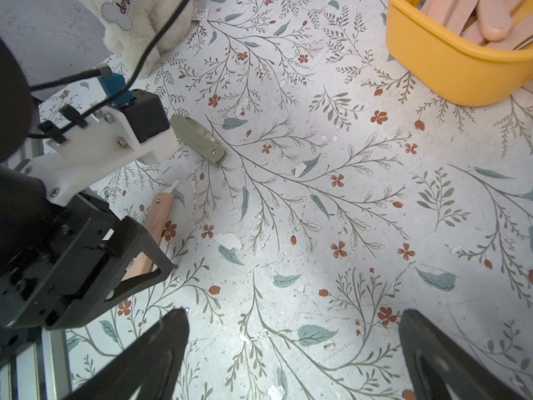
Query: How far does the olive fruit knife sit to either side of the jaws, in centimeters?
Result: Left: 11.6cm.
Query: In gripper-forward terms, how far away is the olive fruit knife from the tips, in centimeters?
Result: 20.3cm.
